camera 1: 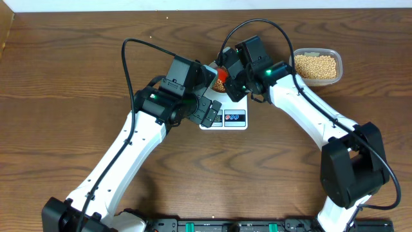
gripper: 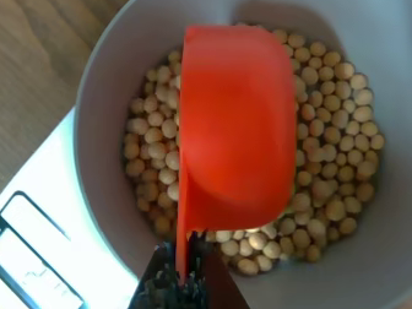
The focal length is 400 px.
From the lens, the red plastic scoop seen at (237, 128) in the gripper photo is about 9.6 cm away.
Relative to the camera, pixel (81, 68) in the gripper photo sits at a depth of 21.0 cm.
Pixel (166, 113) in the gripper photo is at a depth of 15.1 cm.
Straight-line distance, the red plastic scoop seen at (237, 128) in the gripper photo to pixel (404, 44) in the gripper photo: 7.1 cm.
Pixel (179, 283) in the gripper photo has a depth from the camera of 8.1 cm.
